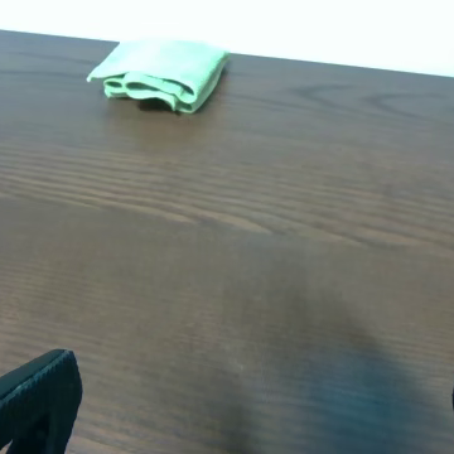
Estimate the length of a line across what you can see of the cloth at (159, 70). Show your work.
Actual size ≈ 13.0 cm
Edges: (105, 59), (216, 83)
Size in pixels = sqrt((216 - 105)^2 + (83 - 59)^2) = 114 px
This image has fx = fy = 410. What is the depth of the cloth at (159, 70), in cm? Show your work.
Distance from the camera = focal length * actual size / size in pixels = 410 * 13.0 / 114 = 46.8 cm
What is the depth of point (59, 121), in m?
0.430
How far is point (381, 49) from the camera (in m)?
0.565
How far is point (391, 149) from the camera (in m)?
0.420
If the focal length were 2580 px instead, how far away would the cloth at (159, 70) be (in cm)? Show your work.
Distance from the camera = focal length * actual size / size in pixels = 2580 * 13.0 / 114 = 294.2 cm
